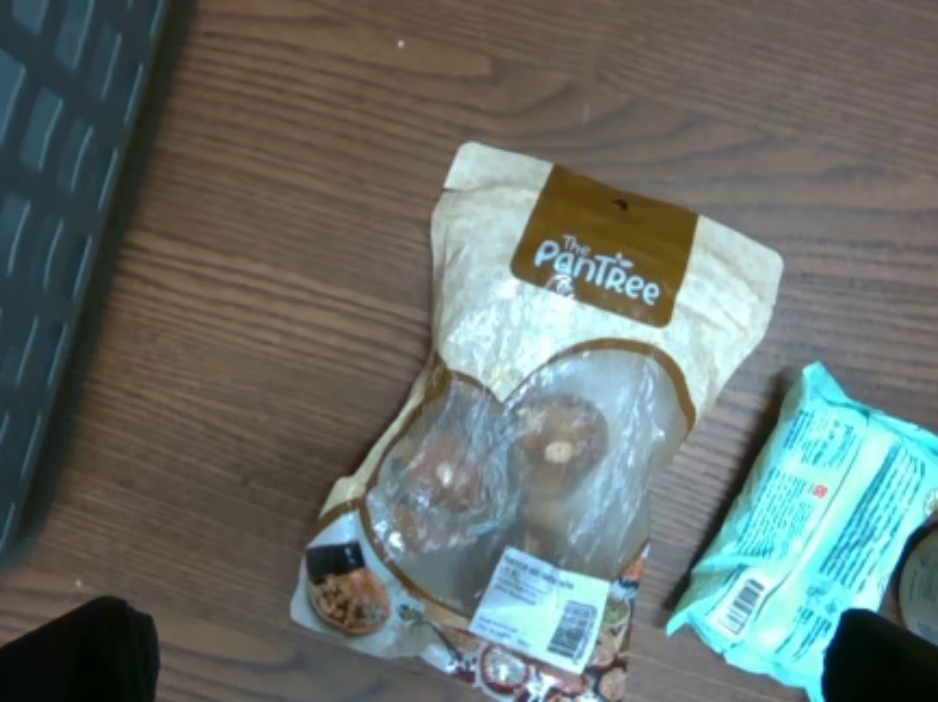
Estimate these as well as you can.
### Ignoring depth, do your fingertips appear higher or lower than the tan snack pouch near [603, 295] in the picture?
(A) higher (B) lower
B

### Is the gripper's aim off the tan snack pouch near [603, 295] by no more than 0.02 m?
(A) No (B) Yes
A

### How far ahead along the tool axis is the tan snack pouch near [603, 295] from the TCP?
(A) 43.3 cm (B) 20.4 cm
B

